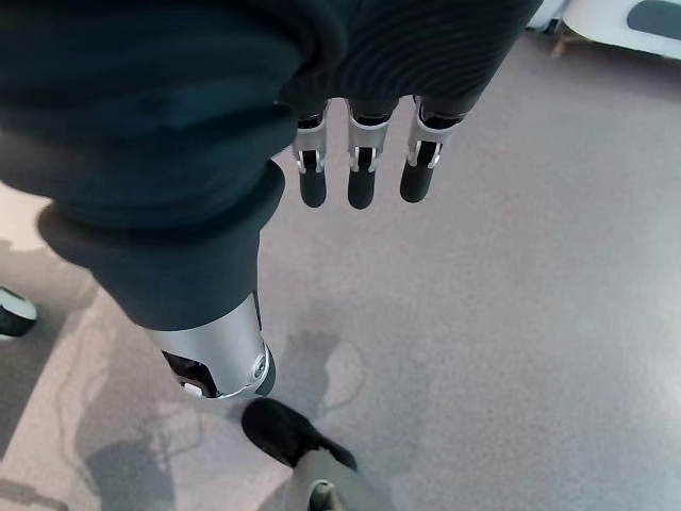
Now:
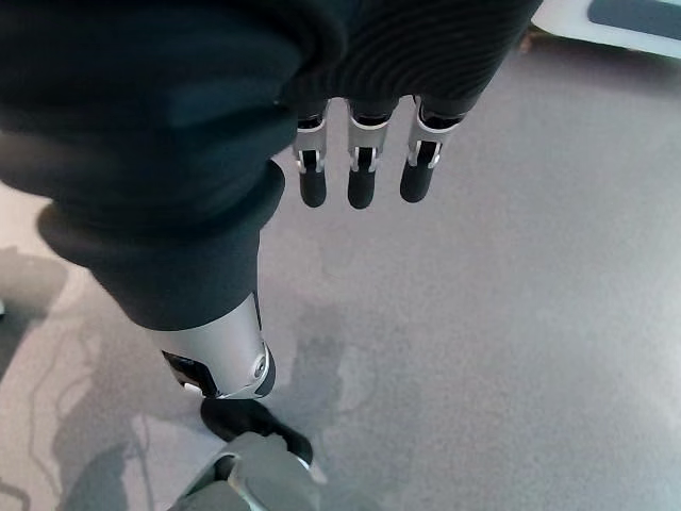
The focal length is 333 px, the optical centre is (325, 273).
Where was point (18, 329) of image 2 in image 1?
[51, 334]
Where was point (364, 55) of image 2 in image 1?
on the gripper
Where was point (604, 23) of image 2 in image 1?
[643, 30]
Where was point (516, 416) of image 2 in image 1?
[560, 430]
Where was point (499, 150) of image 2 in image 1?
[535, 155]
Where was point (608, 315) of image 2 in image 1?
[648, 327]
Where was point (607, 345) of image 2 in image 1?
[648, 358]
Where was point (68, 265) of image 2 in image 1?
hidden
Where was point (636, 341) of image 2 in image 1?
[676, 353]
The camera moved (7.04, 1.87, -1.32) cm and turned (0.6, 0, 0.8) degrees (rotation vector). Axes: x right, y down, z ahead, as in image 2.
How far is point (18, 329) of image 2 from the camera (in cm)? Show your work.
Match in image 1: (51, 334)
Lens distortion: small
Without the rotation = (51, 334) rotated by (-0.6, 0, -0.8) degrees = (51, 341)
Disparity in x = 51 - 18 = 33 px
Pixels from centre = 51 - 325 = -274 px
Depth = (focal length · move right - pixels from centre · move ahead) / disparity = (333 · 7.04 - (-274) · (-1.32)) / 33 = (2344.32 - 361.68) / 33 = 1982.64 / 33 = 60.1 cm
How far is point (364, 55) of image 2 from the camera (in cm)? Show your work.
Match in image 1: it moves with the camera, so can't triangulate
Depth ≈ 7.9 cm
